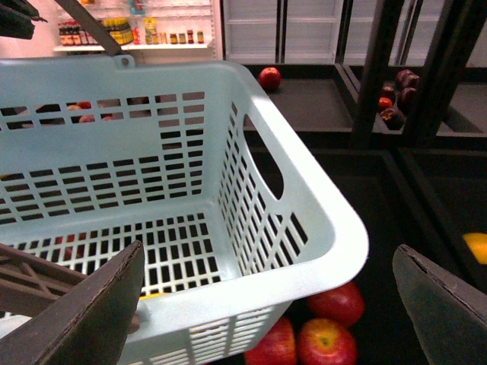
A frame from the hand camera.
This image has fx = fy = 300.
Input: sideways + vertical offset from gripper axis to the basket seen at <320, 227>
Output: 38 mm to the right; 43 mm down.
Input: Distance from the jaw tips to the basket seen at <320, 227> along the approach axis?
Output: ~70 mm.
